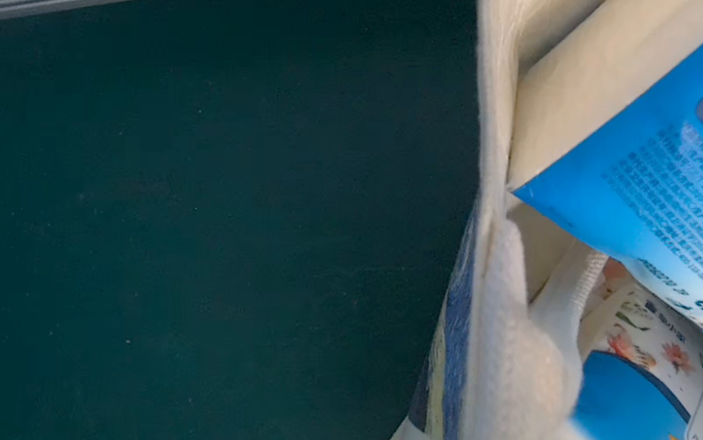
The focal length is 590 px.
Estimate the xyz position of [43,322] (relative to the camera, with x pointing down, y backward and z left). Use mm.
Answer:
(56, -432, 187)

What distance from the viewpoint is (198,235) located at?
41.2 centimetres

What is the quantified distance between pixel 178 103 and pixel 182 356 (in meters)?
0.151

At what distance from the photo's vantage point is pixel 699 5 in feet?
0.408

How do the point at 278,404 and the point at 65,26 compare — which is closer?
the point at 278,404

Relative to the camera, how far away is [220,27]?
0.416 m

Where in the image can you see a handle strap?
(512, 365)

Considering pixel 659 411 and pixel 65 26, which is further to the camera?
pixel 65 26

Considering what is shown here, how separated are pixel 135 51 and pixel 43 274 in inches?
5.70

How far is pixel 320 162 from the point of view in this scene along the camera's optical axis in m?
0.397

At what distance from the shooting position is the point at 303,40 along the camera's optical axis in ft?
1.321

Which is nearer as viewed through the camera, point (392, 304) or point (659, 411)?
point (659, 411)

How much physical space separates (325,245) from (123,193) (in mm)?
137

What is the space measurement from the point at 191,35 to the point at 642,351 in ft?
1.112

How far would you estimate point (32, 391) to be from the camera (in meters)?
0.431

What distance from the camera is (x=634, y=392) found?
21.2cm

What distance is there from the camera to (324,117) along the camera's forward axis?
0.397 metres

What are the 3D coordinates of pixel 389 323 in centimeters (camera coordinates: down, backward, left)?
(5.8, -38.3, -2.7)
